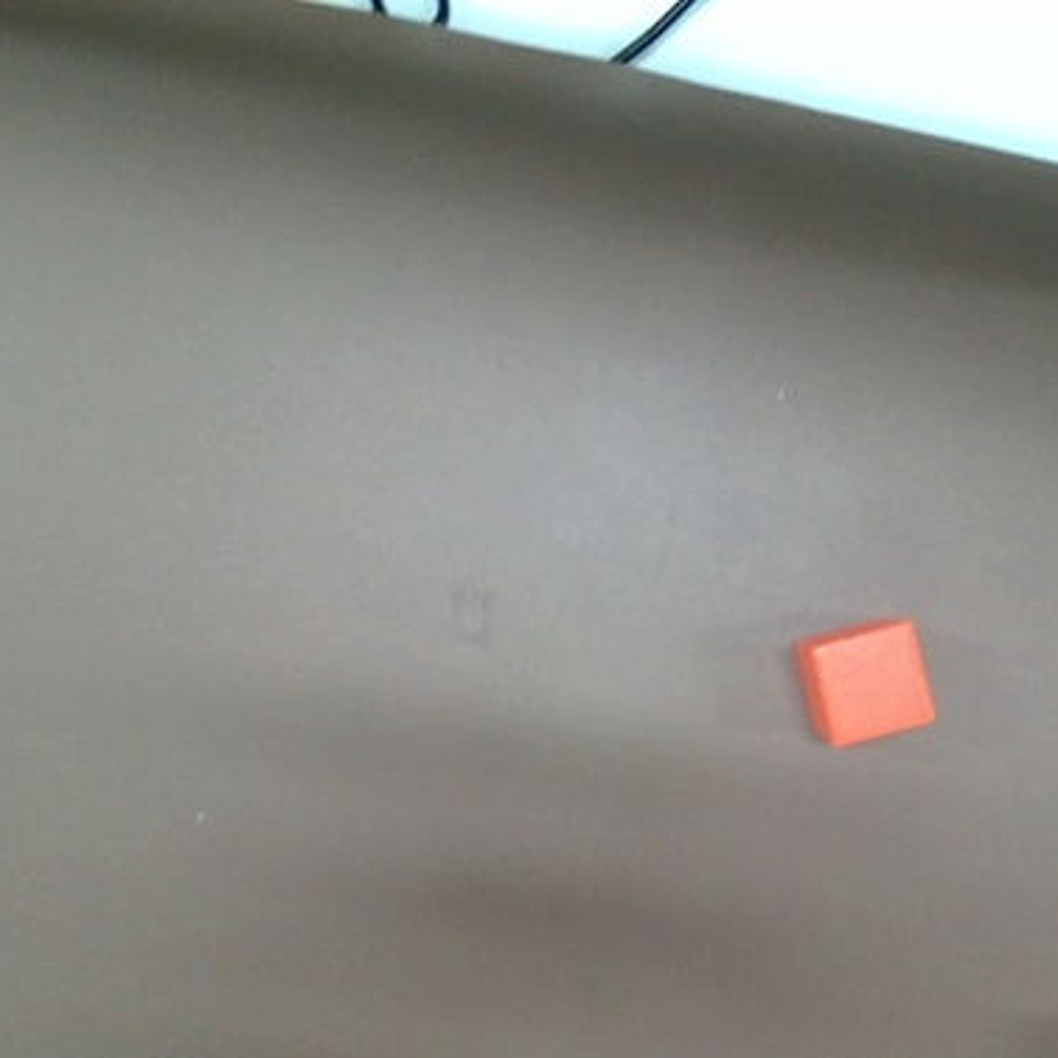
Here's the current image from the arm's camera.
What's the orange cube at (x=862, y=672)'s width? Use inches. Number only.
2.2
Tell me how far into the scene the orange cube at (x=862, y=672) sits, measured from the camera. Use inches. Number only.
20.1
